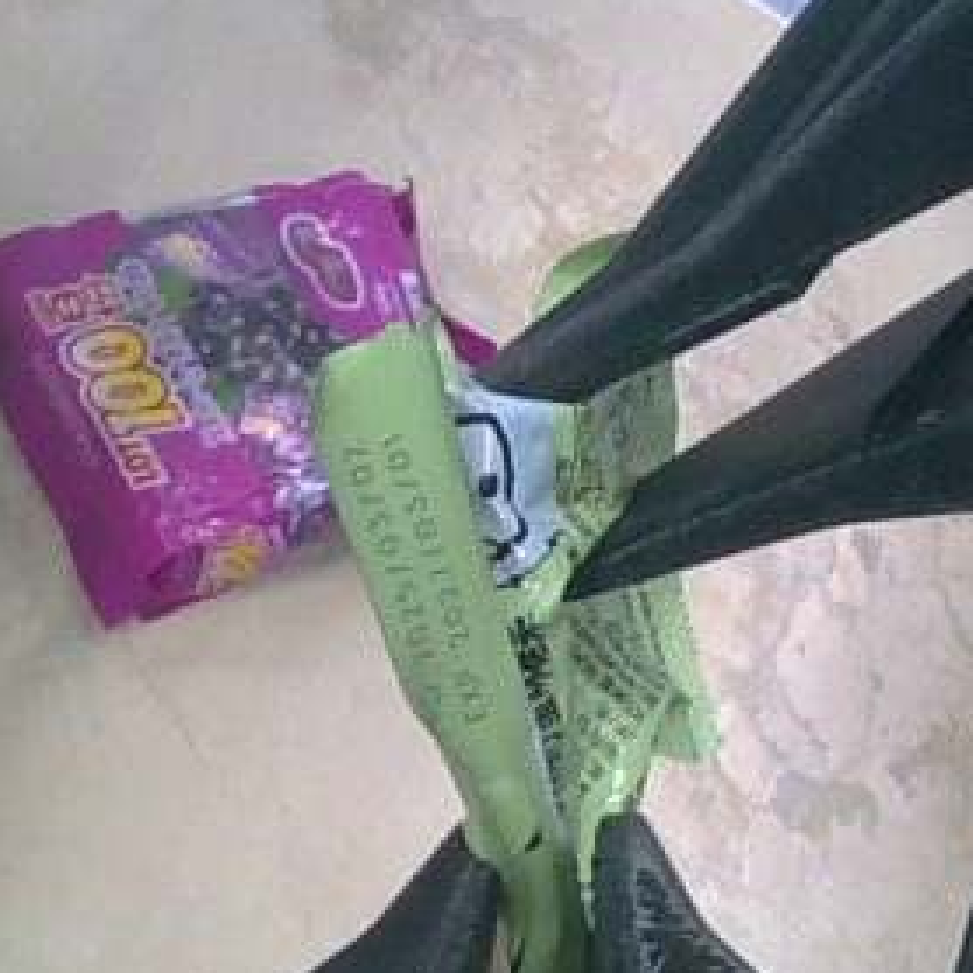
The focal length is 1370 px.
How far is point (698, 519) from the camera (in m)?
0.15
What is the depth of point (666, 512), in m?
0.15
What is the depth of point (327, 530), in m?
0.47
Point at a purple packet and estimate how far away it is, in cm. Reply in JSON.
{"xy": [155, 348], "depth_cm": 45.8}
